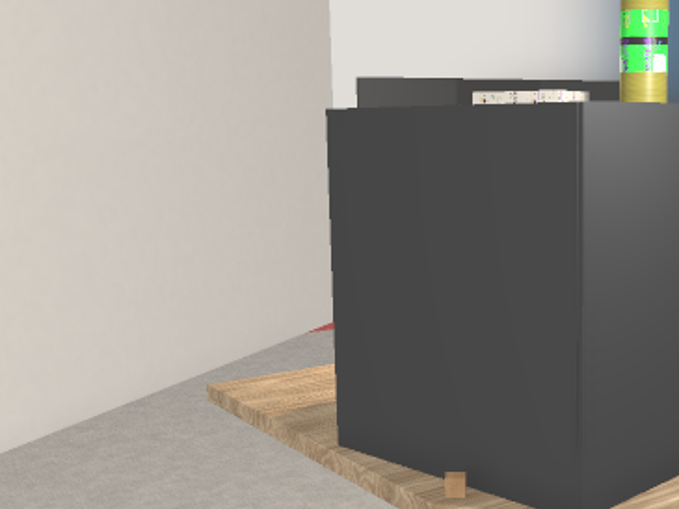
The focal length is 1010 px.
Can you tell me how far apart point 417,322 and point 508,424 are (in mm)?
185

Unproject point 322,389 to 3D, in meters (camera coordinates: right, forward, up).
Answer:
(-0.027, 1.745, -0.231)

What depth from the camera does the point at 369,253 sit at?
1.33m

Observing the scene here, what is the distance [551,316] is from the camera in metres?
1.10

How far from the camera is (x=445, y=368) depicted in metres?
1.24

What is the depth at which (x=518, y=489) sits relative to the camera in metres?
1.16

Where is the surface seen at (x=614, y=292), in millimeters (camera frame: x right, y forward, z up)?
(308, 1101, -42)

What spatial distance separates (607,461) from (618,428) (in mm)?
41

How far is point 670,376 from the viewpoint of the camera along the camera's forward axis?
1189 mm

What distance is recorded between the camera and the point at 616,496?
3.724ft

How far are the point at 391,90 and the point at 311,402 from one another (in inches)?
20.96

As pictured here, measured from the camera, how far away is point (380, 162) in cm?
129.6

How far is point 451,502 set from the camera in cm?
118.2
